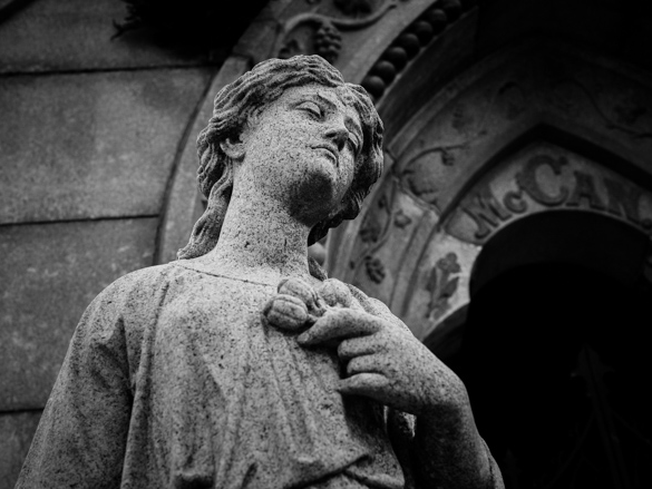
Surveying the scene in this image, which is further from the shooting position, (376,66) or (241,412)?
(376,66)

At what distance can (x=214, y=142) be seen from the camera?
3.45 meters

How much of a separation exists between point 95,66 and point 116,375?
2.93 meters

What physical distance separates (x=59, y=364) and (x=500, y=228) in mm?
2389

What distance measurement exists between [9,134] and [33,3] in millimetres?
905

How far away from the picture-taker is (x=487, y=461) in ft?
9.51

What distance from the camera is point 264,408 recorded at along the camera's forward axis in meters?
2.65

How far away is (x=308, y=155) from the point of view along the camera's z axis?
3.17 m

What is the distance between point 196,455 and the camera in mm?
2624

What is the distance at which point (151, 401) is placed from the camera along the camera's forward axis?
2.78 metres

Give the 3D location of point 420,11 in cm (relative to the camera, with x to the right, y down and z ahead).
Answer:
(45, -110, 559)

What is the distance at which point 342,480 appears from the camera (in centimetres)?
259

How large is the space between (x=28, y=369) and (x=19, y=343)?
0.13m

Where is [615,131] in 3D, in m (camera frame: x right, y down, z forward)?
(1.52, -0.59, 6.17)

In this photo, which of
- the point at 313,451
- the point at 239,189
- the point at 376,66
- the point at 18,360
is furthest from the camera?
the point at 376,66

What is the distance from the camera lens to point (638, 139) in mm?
6151

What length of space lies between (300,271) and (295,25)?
2532 mm

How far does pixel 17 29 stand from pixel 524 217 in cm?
266

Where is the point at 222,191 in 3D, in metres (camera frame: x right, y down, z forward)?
(-0.30, -0.15, 3.39)

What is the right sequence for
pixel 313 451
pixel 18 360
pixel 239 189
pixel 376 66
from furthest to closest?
pixel 376 66 → pixel 18 360 → pixel 239 189 → pixel 313 451

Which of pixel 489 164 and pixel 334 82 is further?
pixel 489 164

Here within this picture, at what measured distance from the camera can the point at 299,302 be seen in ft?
9.33

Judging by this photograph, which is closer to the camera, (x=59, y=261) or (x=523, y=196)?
(x=59, y=261)
